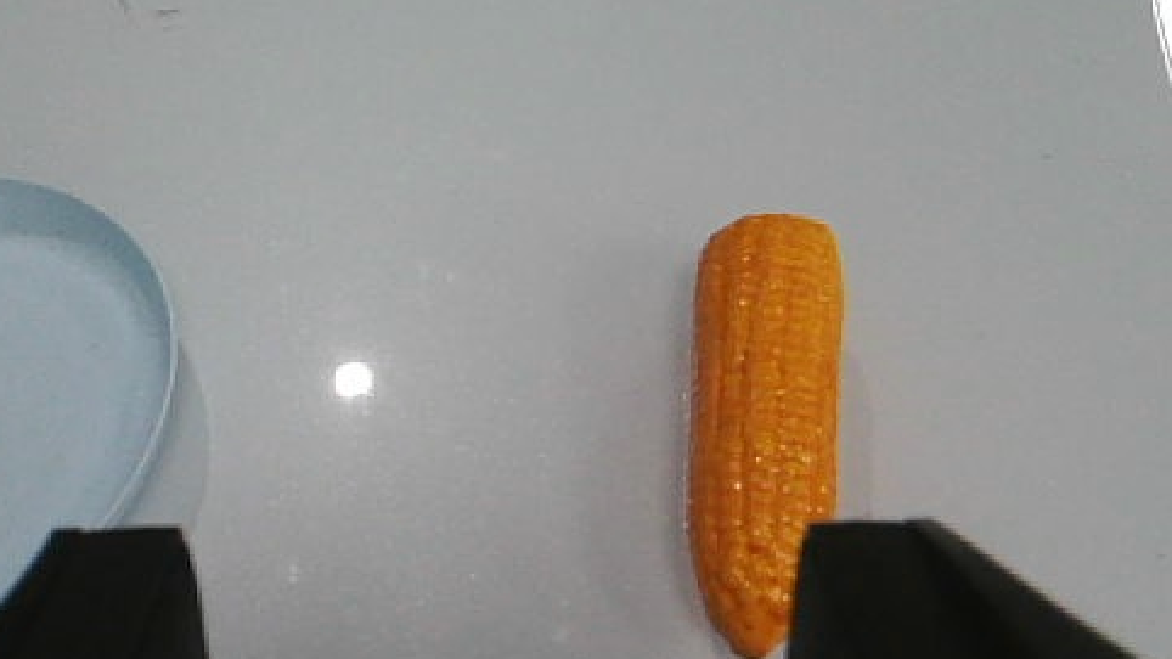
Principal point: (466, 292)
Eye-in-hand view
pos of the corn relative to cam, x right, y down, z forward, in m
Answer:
(0.089, -0.003, 0.350)
